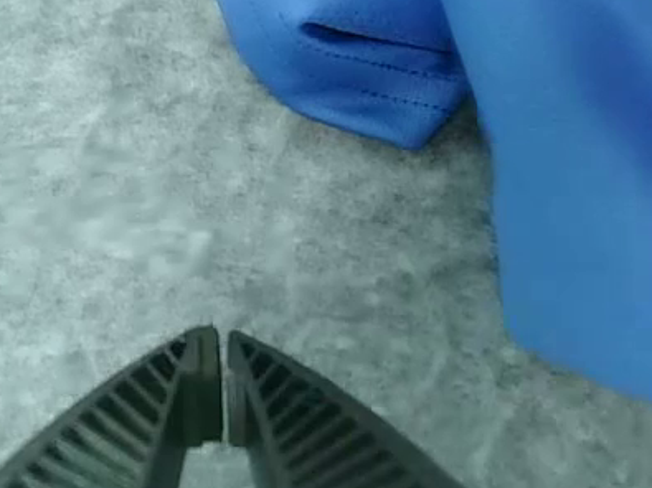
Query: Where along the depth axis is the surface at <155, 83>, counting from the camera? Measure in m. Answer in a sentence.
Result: In this image, the depth of the surface at <155, 83> is roughly 0.174 meters.
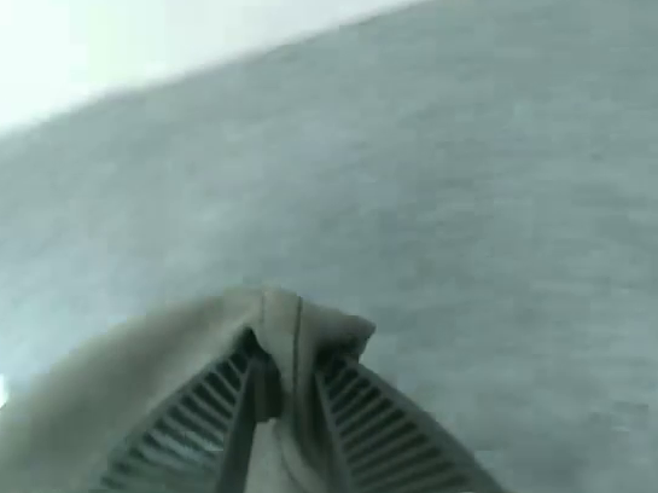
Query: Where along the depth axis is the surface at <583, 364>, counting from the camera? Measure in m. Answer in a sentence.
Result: In this image, the depth of the surface at <583, 364> is roughly 0.312 meters.
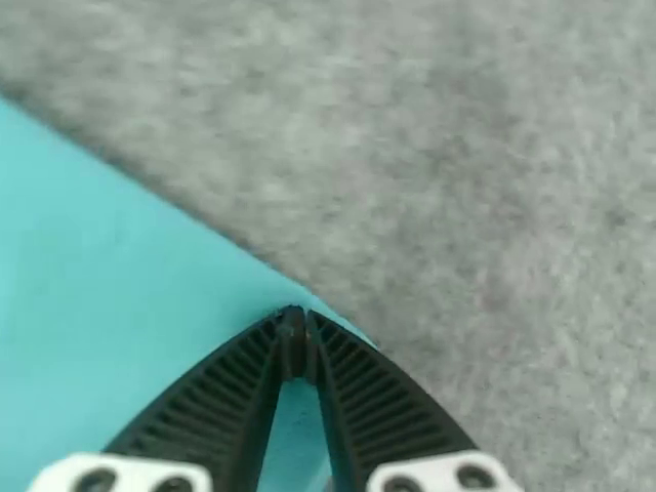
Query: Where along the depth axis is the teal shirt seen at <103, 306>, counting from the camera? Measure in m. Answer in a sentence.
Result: In this image, the depth of the teal shirt seen at <103, 306> is roughly 0.108 meters.
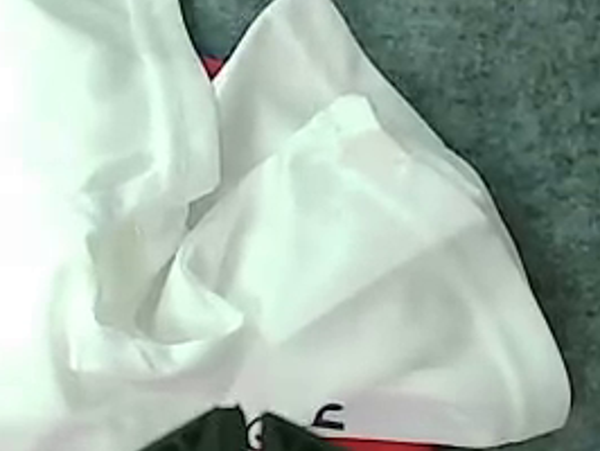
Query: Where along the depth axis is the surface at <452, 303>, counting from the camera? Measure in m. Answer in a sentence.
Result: In this image, the depth of the surface at <452, 303> is roughly 0.277 meters.
